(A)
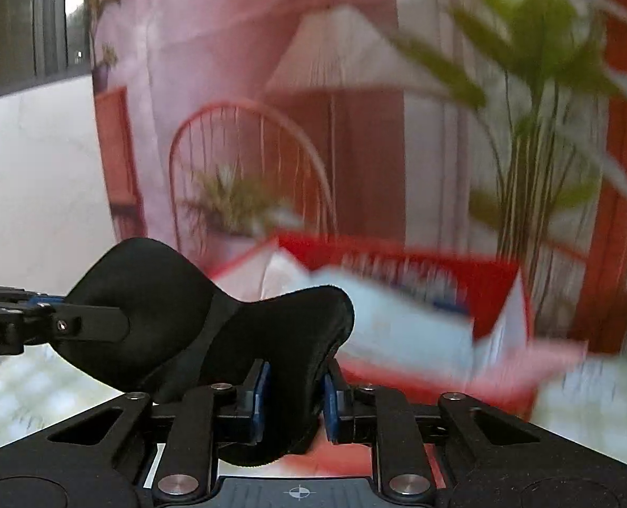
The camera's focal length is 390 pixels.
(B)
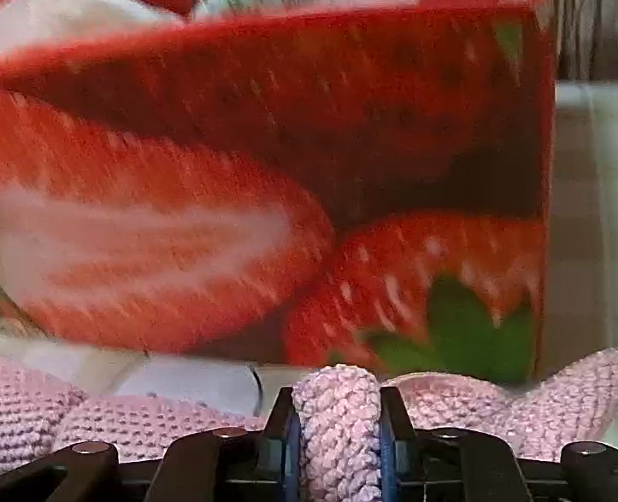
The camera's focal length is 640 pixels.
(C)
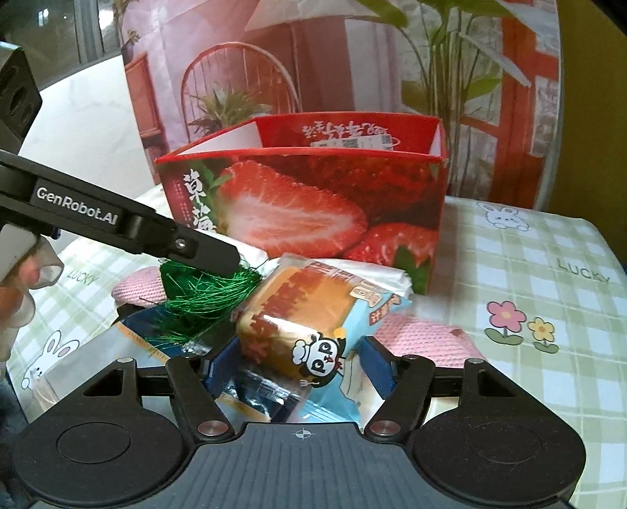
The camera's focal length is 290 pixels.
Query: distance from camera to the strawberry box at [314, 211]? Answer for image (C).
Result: 0.253 m.
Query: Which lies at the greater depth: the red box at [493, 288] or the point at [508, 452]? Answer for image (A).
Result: The red box at [493, 288].
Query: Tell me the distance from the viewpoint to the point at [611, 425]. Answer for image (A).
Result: 0.297 m.
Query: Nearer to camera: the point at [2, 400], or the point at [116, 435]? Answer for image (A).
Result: The point at [116, 435].
